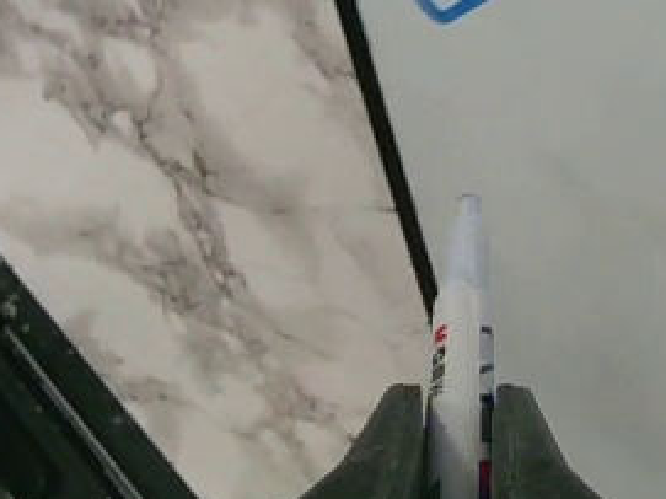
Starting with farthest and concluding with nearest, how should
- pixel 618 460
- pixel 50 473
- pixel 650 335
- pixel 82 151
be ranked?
pixel 82 151 → pixel 50 473 → pixel 618 460 → pixel 650 335

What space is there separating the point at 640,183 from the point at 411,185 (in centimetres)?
5.9

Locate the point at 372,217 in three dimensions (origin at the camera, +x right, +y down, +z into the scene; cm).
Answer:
(1.7, -1.3, 40.3)

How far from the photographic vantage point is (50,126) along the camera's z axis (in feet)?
1.644

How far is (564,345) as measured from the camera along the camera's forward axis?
0.260 m

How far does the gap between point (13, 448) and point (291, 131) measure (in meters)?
0.193

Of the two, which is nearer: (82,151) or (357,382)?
(357,382)

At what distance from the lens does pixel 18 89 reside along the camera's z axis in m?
0.517

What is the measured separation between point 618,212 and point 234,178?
23.7cm

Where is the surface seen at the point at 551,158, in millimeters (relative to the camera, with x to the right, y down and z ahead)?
(53, -22, 232)

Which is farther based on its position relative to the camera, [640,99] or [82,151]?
[82,151]

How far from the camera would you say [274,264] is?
1.383 feet

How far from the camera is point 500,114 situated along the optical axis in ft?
0.760

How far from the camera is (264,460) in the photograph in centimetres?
40.5

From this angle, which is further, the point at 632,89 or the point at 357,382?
the point at 357,382

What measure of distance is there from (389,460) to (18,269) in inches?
16.33

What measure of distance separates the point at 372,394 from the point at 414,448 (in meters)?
0.279

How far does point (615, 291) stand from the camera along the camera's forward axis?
24.4cm

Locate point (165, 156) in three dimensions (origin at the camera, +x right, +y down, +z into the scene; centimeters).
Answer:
(-7.4, -4.2, 46.2)

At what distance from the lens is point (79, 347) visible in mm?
465

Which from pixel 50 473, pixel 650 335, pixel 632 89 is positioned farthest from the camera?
pixel 50 473

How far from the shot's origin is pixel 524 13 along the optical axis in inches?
8.53
